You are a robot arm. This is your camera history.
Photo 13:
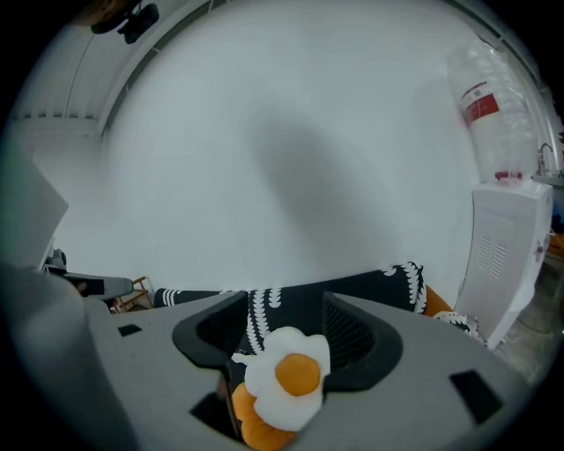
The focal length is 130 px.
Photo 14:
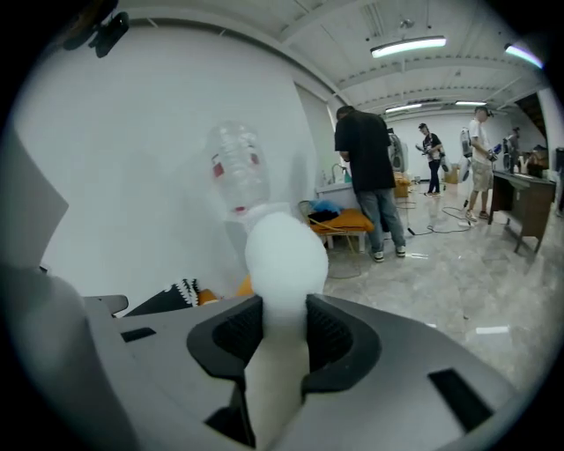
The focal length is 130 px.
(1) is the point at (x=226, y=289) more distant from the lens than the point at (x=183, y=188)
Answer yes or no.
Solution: yes
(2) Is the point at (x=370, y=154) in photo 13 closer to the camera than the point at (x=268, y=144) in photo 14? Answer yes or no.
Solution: yes
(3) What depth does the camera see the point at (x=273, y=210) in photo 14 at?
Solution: about 0.694m
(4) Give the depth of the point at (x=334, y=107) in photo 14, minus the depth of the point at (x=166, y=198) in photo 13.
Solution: 2.065m
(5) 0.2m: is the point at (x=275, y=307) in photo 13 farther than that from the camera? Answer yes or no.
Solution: yes
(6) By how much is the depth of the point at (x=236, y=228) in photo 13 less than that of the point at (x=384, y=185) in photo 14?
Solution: 0.445m
